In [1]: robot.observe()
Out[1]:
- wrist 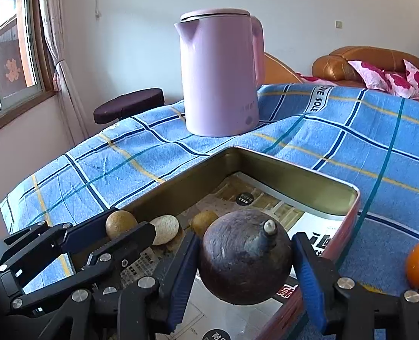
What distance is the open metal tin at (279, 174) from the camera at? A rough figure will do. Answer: Judging by eye, the open metal tin at (279, 174) is 224 millimetres from the camera.
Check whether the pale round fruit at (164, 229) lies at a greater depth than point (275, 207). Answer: no
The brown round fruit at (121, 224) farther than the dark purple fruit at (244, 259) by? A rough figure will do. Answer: Taking the dark purple fruit at (244, 259) as the reference, the brown round fruit at (121, 224) is farther away by 60 millimetres.
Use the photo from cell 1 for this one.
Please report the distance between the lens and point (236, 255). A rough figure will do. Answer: In camera coordinates, point (236, 255) has a depth of 94 millimetres.
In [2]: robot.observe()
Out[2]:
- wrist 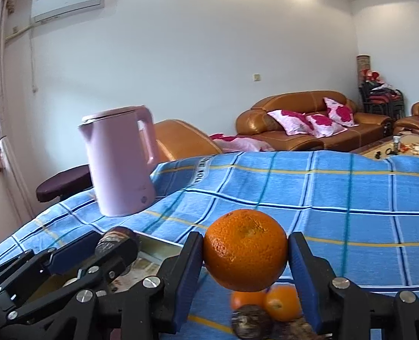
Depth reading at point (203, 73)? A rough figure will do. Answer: The z-distance from the camera to point (203, 73) is 2393 millimetres.
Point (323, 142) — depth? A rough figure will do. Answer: Looking through the camera, point (323, 142) is about 2042 millimetres away.
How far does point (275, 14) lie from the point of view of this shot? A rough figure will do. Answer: The depth of point (275, 14) is 2559 millimetres.
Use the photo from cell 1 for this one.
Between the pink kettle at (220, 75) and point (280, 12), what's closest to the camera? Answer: In the comparison between the pink kettle at (220, 75) and point (280, 12), the closer to the camera is the pink kettle at (220, 75).
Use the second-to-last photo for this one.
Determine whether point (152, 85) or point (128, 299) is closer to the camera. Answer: Of point (128, 299) and point (152, 85), the one nearer the lens is point (128, 299).
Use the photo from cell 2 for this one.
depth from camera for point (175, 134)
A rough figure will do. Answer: The photo places point (175, 134) at a depth of 1314 millimetres.
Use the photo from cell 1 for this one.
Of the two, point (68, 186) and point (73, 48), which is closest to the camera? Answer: Looking at point (68, 186) and point (73, 48), what sits nearer the lens is point (68, 186).
